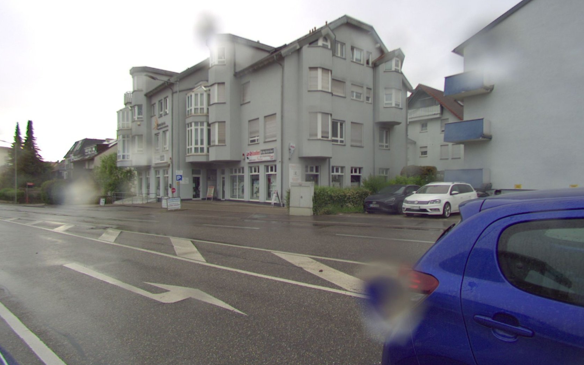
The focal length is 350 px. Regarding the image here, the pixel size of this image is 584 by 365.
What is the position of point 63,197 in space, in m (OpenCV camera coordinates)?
(-25.62, 1.61, 38.41)

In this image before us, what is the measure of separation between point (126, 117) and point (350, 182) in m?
22.8

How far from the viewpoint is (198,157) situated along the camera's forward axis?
26.9 m

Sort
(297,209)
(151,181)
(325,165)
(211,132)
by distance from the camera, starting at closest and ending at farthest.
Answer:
(297,209), (325,165), (211,132), (151,181)

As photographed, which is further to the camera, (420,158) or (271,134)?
(420,158)

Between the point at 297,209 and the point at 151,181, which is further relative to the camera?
the point at 151,181

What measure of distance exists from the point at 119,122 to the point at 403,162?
2723 centimetres

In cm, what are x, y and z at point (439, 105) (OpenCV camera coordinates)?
(1584, -802, 3820)

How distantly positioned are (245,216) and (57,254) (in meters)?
10.1

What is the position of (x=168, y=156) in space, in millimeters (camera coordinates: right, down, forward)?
(-10286, -2119, 28952)

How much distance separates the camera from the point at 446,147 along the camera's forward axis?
38.4m

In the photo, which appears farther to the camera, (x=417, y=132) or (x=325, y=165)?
(x=417, y=132)

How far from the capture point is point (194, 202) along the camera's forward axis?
93.9 ft

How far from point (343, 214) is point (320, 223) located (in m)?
3.64

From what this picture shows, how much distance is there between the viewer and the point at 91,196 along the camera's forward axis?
43715mm

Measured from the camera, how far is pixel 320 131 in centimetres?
2240

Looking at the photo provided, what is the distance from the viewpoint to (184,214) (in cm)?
2021

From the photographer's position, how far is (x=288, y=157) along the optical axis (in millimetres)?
22149

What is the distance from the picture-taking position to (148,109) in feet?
106

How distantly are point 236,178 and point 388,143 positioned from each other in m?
13.5

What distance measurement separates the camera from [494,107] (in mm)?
19791

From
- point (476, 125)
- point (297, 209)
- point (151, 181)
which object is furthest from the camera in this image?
point (151, 181)

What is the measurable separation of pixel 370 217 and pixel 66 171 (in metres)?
72.6
